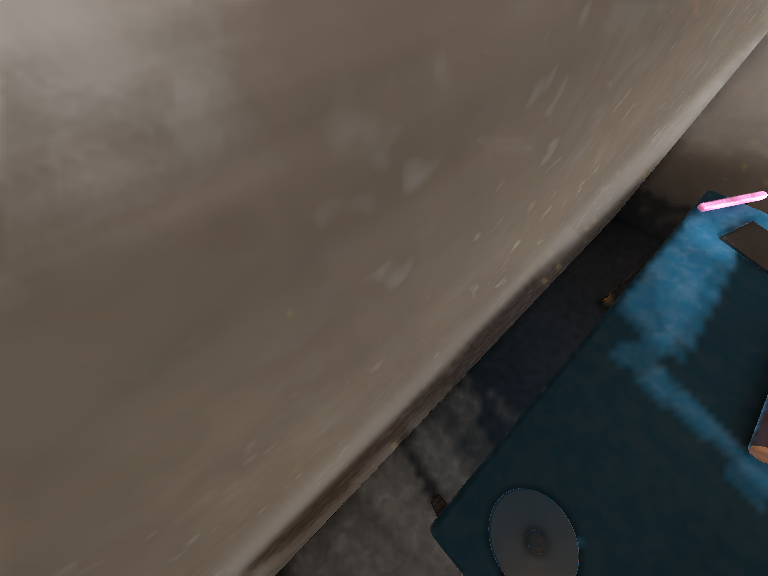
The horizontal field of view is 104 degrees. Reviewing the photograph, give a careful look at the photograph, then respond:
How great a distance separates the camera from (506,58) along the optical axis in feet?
0.461

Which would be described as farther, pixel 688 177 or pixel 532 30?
pixel 688 177

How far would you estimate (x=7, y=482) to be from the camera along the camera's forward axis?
9.9cm

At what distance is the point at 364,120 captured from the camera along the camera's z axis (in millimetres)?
107

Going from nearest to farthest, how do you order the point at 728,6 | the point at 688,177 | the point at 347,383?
the point at 347,383, the point at 728,6, the point at 688,177

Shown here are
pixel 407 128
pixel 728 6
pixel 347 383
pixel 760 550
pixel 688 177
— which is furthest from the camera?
pixel 688 177

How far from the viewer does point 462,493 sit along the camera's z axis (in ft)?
2.191

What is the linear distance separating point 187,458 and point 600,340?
0.943 m

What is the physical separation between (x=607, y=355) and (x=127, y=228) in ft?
3.221

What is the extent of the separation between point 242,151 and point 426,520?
1.535 metres

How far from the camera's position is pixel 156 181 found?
0.075 meters

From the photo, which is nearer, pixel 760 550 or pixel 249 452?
pixel 249 452

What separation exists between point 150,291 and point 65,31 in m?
0.063

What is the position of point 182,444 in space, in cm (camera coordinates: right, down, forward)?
(-10.5, 8.1, 15.6)

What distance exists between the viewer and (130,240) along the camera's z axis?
0.260 ft

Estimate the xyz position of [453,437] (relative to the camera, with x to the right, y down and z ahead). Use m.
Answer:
(0.318, 0.684, 1.377)

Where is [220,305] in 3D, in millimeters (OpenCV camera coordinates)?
(-62, 7, 115)

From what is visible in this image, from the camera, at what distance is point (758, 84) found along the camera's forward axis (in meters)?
1.184

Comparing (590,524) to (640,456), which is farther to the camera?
(640,456)

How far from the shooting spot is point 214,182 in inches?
3.33

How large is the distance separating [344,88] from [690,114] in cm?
151.5

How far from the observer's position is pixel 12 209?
0.199ft

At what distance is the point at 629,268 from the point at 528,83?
2053 millimetres
